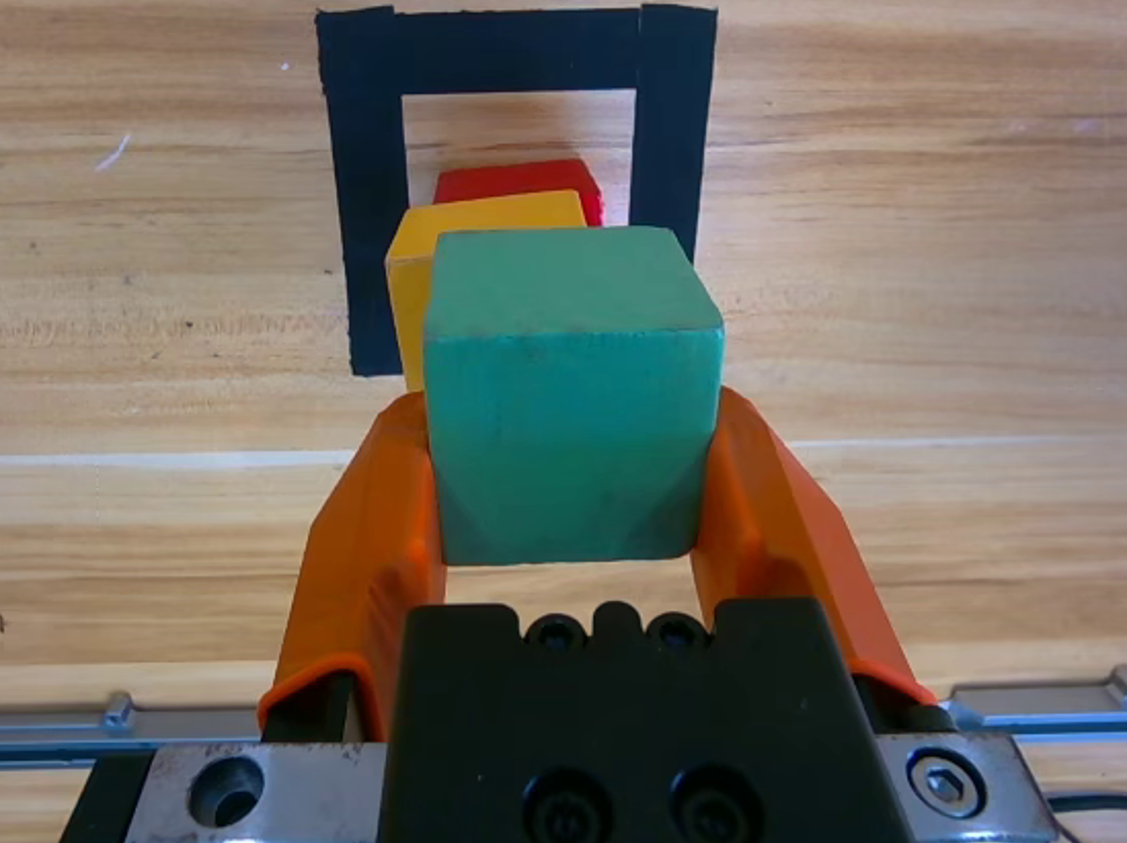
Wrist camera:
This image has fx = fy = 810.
Hey, how wide's the green block?
(A) 8.3 centimeters
(B) 3.8 centimeters
B

What distance separates the yellow cube at pixel (547, 210) from the green block at pixel (569, 339)?
(A) 7.7 centimeters
(B) 4.6 centimeters
(C) 12.9 centimeters
(D) 2.7 centimeters
A

